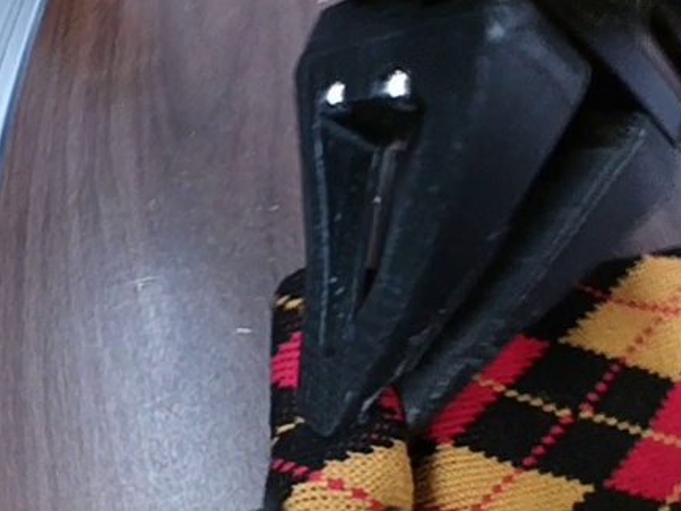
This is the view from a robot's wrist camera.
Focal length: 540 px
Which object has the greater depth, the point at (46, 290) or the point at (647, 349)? The point at (46, 290).
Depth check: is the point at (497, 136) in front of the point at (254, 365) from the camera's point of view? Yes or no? Yes.
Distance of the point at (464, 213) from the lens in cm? Around 7.6 centimeters.
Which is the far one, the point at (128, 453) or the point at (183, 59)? The point at (183, 59).
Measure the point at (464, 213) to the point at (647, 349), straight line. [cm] Around 8.2 centimeters.
